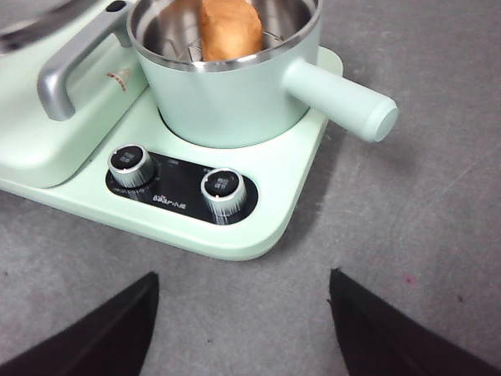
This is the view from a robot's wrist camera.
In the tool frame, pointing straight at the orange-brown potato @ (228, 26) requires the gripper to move up.
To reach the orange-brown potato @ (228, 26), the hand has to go left.
